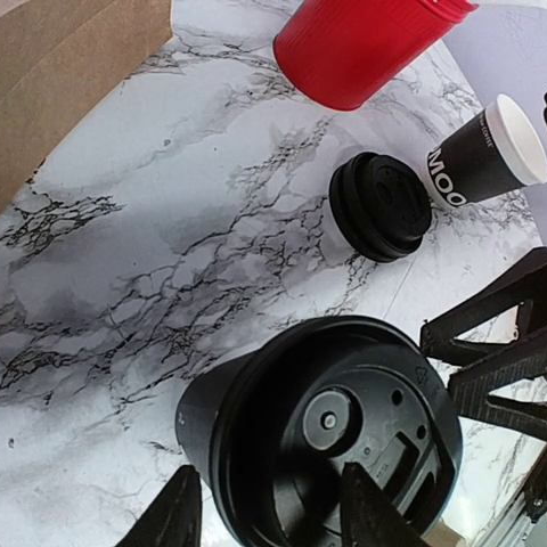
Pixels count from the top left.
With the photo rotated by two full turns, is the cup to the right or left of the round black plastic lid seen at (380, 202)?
right
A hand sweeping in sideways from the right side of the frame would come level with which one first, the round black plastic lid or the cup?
the cup
